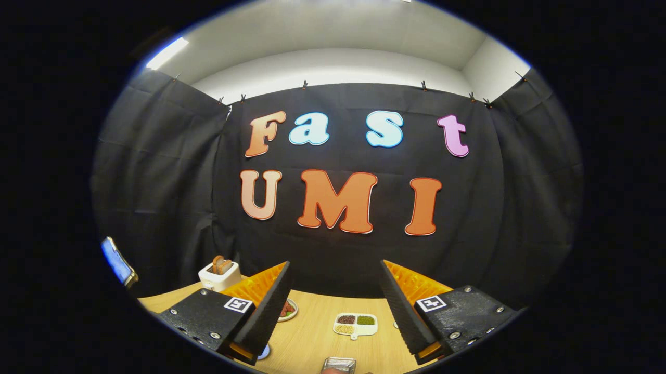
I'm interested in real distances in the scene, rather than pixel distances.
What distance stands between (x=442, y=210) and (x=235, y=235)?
1.194 meters

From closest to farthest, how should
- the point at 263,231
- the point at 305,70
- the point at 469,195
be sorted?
1. the point at 469,195
2. the point at 263,231
3. the point at 305,70

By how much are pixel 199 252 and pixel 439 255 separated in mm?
1428

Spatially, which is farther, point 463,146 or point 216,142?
point 216,142

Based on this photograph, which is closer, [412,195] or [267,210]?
[412,195]

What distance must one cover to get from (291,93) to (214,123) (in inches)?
25.61

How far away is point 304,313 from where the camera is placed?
1.668 ft

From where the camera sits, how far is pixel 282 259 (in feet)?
2.739

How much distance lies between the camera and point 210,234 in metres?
0.880

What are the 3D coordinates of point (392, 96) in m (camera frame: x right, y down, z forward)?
(0.318, -0.639, 0.790)

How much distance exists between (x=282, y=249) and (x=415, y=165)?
0.837 meters

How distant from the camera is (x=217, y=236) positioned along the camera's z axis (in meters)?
0.907

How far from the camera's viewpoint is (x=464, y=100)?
27.61 inches

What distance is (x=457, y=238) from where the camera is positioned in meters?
0.681

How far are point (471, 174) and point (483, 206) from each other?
0.216 m

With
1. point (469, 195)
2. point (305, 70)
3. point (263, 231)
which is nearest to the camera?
point (469, 195)

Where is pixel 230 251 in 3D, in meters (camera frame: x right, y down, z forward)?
(-0.709, 0.443, 0.913)

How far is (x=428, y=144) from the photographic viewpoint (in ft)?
2.432

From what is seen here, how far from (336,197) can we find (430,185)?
456 millimetres

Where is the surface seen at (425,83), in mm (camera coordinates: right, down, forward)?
(596, -854, 787)

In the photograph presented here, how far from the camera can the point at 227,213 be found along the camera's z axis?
0.931 meters

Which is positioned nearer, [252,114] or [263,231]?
[263,231]

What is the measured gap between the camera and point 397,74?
830 mm
